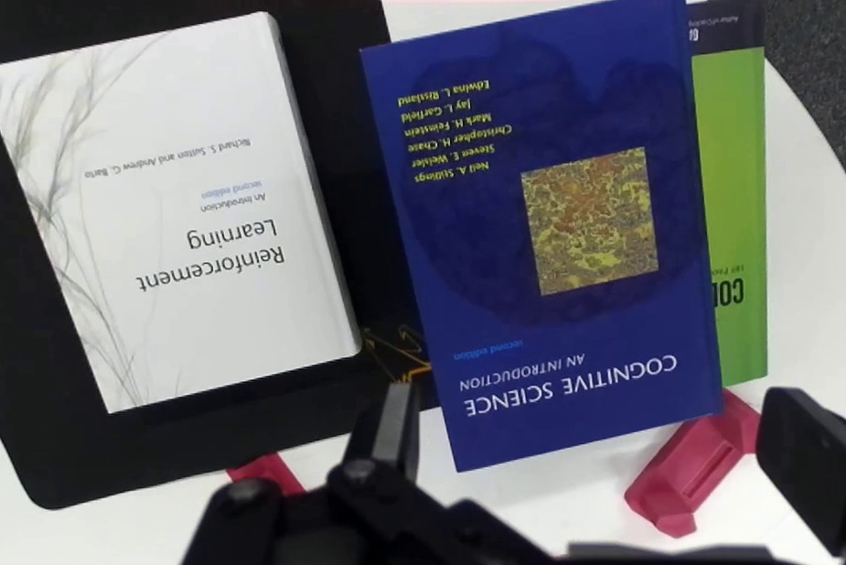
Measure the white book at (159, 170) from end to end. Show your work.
Actual size ≈ 23.7 cm
Edge pixels: (125, 40), (216, 387)
Apparent size = √((216 − 125)² + (387 − 40)²) = 359 px
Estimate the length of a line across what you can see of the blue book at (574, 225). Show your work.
Actual size ≈ 18.2 cm
Edge pixels: (409, 261), (702, 198)
Apparent size = √((702 − 409)² + (261 − 198)²) = 300 px
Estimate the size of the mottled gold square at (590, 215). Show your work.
Actual size ≈ 7.5 cm
Edge pixels: (580, 160), (604, 282)
Apparent size = √((604 − 580)² + (282 − 160)²) = 124 px
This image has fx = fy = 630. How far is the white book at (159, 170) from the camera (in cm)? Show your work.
Distance = focal length × actual size / apparent size = 630 × 23.7 / 359 = 41.6 cm
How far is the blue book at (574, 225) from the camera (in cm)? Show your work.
Distance = focal length × actual size / apparent size = 630 × 18.2 / 300 = 38.2 cm
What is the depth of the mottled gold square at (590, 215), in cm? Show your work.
Distance = focal length × actual size / apparent size = 630 × 7.5 / 124 = 38.1 cm
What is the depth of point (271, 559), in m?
0.096
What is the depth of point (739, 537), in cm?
59.9
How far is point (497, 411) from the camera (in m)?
0.401
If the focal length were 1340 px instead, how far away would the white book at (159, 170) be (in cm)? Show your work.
Distance = focal length × actual size / apparent size = 1340 × 23.7 / 359 = 88.5 cm
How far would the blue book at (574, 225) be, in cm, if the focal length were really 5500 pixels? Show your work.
Distance = focal length × actual size / apparent size = 5500 × 18.2 / 300 = 333.7 cm
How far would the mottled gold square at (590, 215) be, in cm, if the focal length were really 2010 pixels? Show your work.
Distance = focal length × actual size / apparent size = 2010 × 7.5 / 124 = 121.6 cm
